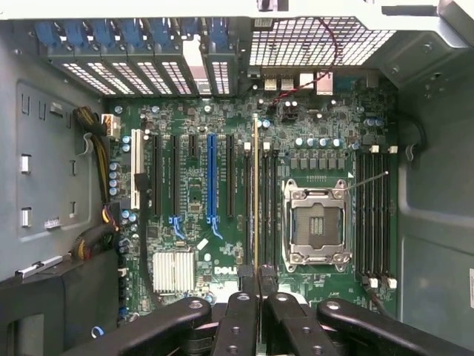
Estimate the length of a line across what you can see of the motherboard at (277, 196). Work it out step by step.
Physical size ≈ 31.0 cm
Edges: (118, 201), (396, 194)
Size in the image = sqrt((396 - 118)^2 + (201 - 194)^2) = 278 px
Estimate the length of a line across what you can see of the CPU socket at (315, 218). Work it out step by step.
Physical size ≈ 8.3 cm
Edges: (315, 189), (316, 264)
Size in the image = sqrt((316 - 315)^2 + (264 - 189)^2) = 75 px
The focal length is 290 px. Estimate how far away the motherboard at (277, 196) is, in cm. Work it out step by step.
Depth = focal length * physical size / size in the image = 290 * 31.0 / 278 = 32.3 cm
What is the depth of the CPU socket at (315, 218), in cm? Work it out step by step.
Depth = focal length * physical size / size in the image = 290 * 8.3 / 75 = 32.1 cm
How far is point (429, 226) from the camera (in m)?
0.275
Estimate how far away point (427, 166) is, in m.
0.282
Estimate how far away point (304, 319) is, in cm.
8.9
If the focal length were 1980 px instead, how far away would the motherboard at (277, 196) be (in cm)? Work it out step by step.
Depth = focal length * physical size / size in the image = 1980 * 31.0 / 278 = 220.8 cm
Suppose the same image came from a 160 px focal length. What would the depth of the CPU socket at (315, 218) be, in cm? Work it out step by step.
Depth = focal length * physical size / size in the image = 160 * 8.3 / 75 = 17.7 cm
